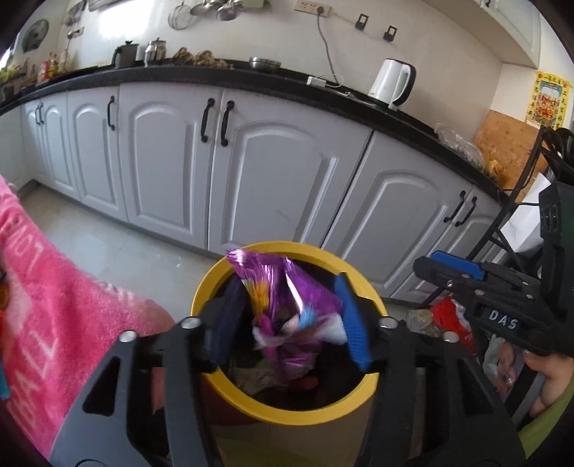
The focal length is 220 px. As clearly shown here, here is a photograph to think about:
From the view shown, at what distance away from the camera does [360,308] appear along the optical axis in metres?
0.095

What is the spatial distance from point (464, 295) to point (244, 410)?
0.216m

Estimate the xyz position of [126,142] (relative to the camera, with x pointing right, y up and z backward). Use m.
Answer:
(-0.555, 0.297, -0.571)

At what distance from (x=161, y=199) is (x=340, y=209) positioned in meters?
0.617

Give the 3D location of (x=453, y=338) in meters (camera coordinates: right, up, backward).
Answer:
(0.071, -0.047, -0.066)

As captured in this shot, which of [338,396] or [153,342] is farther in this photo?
[338,396]

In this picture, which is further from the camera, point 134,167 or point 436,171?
point 134,167

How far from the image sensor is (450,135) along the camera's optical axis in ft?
2.160

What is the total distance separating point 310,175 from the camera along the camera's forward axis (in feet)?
1.922

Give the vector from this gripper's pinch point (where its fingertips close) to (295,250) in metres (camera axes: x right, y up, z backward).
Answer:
(0.013, 0.000, -0.227)

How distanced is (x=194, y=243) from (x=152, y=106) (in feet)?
1.746

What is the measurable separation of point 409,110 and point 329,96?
0.723 meters

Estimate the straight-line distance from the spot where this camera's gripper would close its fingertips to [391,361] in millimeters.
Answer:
80

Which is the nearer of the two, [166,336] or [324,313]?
[166,336]

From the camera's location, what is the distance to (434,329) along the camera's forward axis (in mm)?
638

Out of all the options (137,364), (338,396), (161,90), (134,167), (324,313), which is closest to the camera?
(137,364)

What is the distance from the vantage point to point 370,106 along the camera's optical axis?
0.443 meters

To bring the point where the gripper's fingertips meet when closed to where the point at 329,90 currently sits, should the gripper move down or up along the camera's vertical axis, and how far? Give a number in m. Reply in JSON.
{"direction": "up", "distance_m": 0.353}

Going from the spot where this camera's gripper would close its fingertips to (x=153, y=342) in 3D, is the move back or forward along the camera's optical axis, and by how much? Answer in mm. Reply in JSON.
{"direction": "back", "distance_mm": 59}

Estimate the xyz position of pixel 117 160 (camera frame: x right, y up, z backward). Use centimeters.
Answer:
(-63.1, 25.4, -61.8)

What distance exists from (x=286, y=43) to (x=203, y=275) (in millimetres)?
1110

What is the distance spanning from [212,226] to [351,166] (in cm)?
49.8

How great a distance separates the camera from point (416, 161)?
508mm

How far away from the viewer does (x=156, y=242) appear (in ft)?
2.907

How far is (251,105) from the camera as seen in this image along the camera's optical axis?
485 mm

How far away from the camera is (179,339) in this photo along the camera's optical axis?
0.229ft

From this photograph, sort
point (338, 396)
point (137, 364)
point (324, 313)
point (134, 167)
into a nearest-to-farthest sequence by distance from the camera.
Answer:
point (137, 364)
point (324, 313)
point (338, 396)
point (134, 167)
